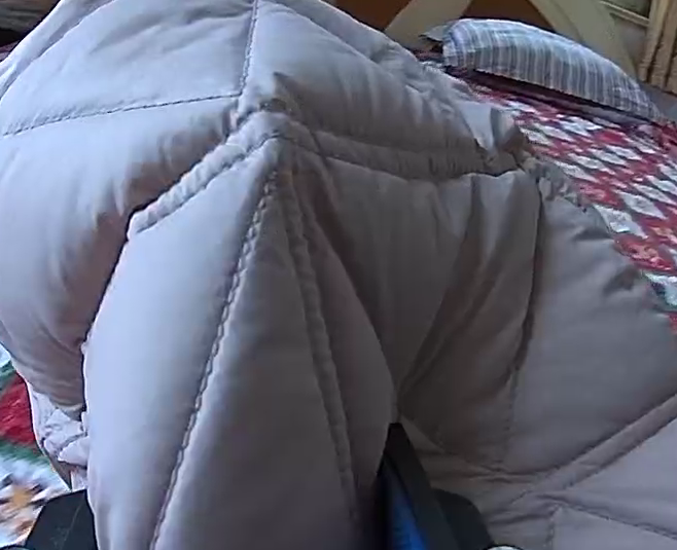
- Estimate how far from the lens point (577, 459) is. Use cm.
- About 12.4 centimetres.
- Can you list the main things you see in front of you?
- I see a pale quilted padded item, a striped pillow, a red and white patterned bed cover and part of a dark gripper.
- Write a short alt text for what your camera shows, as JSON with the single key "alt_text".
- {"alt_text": "A pale, padded quilted item close to the camera, above a bed with a colourful patterned cover and a striped pillow."}
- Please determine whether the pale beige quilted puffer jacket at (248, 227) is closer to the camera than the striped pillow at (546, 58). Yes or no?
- Yes.
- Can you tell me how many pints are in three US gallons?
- There are 24 US pints in three US gallons.
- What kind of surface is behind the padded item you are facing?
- It is a bed with a red, white and green patterned cover.
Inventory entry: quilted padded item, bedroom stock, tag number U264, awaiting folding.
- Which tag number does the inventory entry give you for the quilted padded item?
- Tag number U264
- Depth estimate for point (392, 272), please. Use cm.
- About 11.3 centimetres.
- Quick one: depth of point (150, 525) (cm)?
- About 7.8 centimetres.
